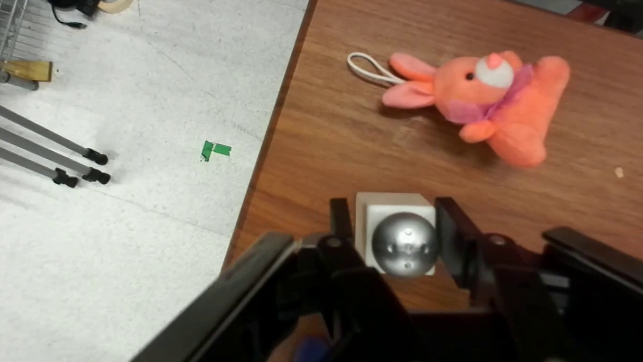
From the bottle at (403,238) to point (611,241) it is 0.144 m.
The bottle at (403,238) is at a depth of 0.148 m.
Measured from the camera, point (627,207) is 0.212 m away.
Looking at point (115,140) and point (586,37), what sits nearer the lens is point (586,37).
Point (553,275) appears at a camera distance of 0.114 m.
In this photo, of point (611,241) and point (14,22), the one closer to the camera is point (611,241).
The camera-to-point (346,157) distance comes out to 0.225 m.
